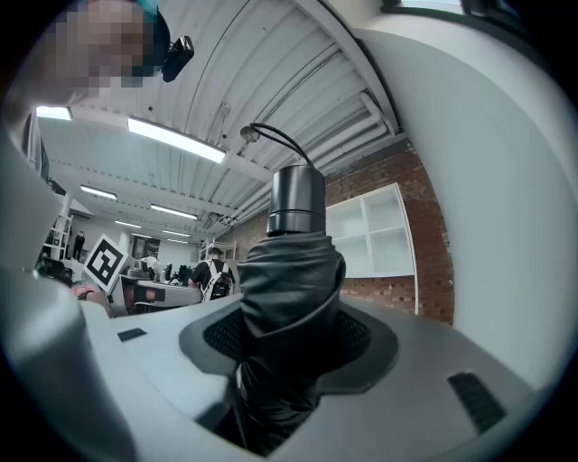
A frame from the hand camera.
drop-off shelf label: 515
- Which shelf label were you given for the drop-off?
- 515
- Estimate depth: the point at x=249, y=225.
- 3.23 metres or so.
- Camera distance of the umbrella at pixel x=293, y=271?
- The umbrella at pixel x=293, y=271 sits about 0.07 metres away.
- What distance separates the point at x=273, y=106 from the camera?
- Depth: 1.14 metres.
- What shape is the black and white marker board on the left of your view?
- Square, tilted like a diamond.
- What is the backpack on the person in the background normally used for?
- Carrying belongings on the back.
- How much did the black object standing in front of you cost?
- Can't tell from the photo.
